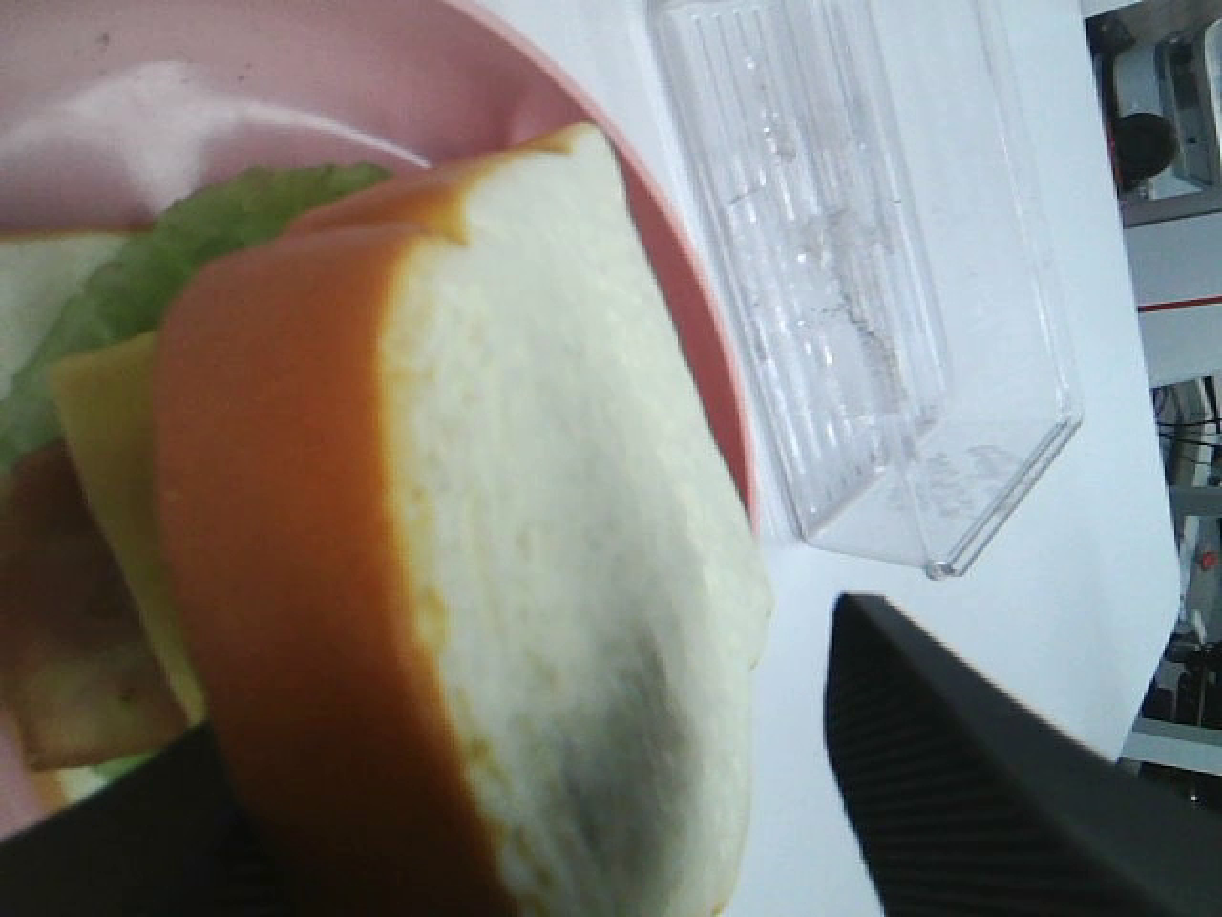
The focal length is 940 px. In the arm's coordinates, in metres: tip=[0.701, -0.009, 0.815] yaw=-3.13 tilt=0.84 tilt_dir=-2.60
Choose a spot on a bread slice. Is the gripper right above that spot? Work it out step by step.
Bread slice: pixel (472, 587)
Going straight down, the gripper lands at: (606, 664)
Error right in the image ≈ -0.041 m
Error up in the image ≈ 0.016 m
Image right, in the arm's axes = (cos(yaw), sin(yaw)) = (cos(-3.13), sin(-3.13)) = (-1.000, -0.012)
Image up, in the arm's axes = (-sin(yaw), cos(yaw)) = (0.012, -1.000)
Move = error right × image right + error up × image up = -0.041 × (-1.000, -0.012) + 0.016 × (0.012, -1.000) = (0.041, -0.016) m
Goal = tip + move = (0.701, -0.009) + (0.041, -0.016) = (0.742, -0.025) m
Length of the move = √(0.041² + (-0.016)²) = 0.044 m
Lined up (within 0.02 m)? 0.044 ≥ 0.02, so no
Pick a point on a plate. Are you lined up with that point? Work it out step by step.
Plate: pixel (138, 104)
Going straight down, the gripper lands at: (606, 664)
Error right in the image ≈ -0.030 m
Error up in the image ≈ 0.083 m
Image right, in the arm's axes = (cos(yaw), sin(yaw)) = (cos(-3.13), sin(-3.13)) = (-1.000, -0.012)
Image up, in the arm's axes = (-sin(yaw), cos(yaw)) = (0.012, -1.000)
Move = error right × image right + error up × image up = -0.030 × (-1.000, -0.012) + 0.083 × (0.012, -1.000) = (0.031, -0.083) m
Goal = tip + move = (0.701, -0.009) + (0.031, -0.083) = (0.732, -0.092) m
Length of the move = √(0.031² + (-0.083)²) = 0.089 m
Lined up (within 0.02 m)? 0.089 ≥ 0.02, so no
